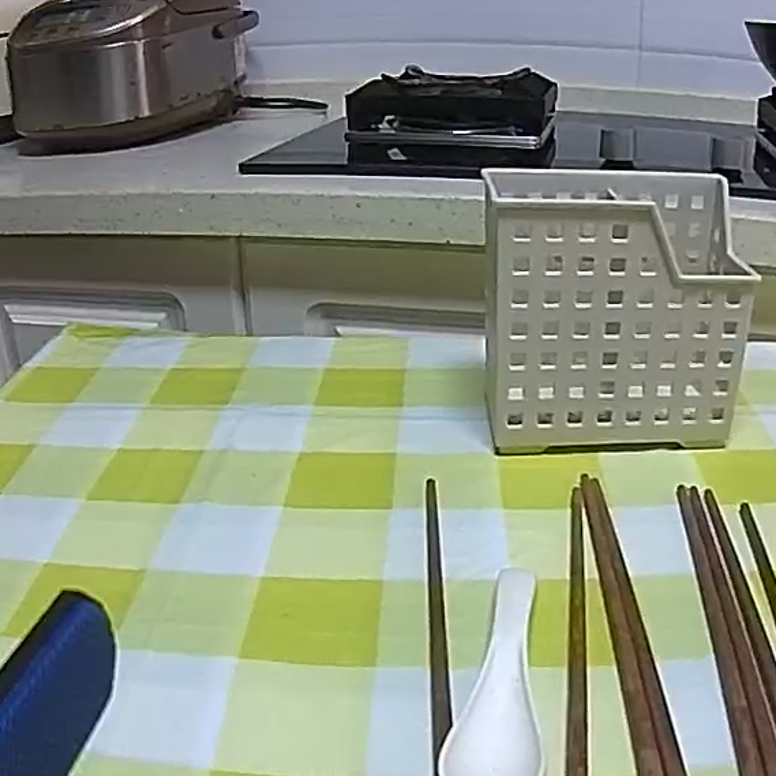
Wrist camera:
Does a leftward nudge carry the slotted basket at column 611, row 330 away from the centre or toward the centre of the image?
Toward the centre
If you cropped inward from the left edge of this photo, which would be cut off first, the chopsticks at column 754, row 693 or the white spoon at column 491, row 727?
The white spoon
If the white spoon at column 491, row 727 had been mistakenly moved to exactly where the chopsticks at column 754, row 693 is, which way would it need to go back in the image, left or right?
Left
